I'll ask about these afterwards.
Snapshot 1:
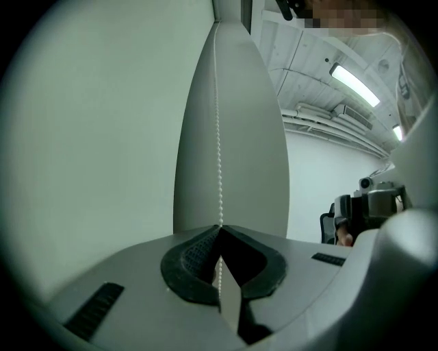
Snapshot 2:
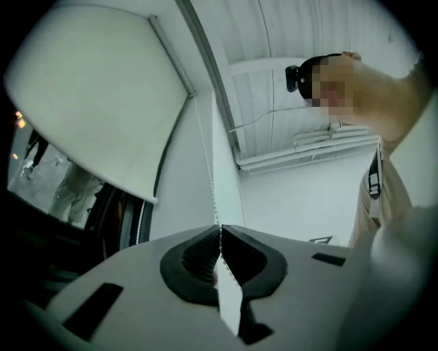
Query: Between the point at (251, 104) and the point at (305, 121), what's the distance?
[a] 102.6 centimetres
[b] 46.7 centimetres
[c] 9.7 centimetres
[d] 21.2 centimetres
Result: a
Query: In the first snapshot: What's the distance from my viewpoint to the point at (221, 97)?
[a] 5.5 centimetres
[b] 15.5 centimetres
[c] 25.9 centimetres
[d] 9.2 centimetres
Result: b
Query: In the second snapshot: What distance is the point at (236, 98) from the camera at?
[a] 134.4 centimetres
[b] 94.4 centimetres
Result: b
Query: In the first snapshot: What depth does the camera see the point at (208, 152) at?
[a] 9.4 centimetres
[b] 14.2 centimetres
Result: b
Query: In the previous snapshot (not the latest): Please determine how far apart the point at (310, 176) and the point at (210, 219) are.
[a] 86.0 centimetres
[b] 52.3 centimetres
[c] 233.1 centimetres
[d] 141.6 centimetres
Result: c
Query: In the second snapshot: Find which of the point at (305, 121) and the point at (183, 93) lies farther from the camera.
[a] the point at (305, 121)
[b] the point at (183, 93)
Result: a
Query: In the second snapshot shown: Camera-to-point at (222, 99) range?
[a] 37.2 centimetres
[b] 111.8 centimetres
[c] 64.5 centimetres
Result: b
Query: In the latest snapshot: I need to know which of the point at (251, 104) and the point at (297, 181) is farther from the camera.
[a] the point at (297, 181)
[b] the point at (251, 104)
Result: a
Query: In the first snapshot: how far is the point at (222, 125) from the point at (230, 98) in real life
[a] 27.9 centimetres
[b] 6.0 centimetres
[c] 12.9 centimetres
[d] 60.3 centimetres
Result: b
